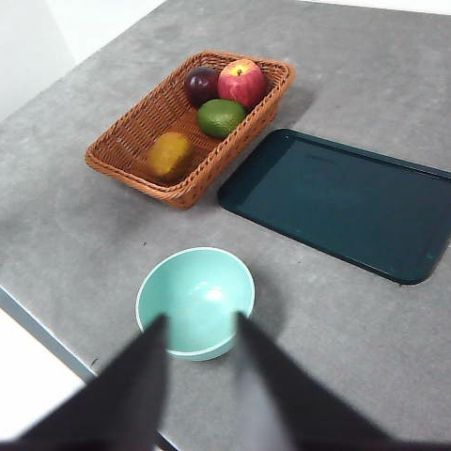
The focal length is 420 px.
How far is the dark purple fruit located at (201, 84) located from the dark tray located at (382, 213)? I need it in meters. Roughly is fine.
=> about 0.32 meters
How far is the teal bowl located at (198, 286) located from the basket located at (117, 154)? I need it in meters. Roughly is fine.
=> about 0.27 meters
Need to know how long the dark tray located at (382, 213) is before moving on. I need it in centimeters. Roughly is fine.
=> about 27 centimeters
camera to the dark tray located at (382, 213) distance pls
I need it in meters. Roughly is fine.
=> about 0.49 meters
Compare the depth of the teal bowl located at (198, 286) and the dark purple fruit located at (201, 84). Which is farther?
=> the dark purple fruit
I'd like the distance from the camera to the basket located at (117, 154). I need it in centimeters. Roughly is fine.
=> about 63 centimeters
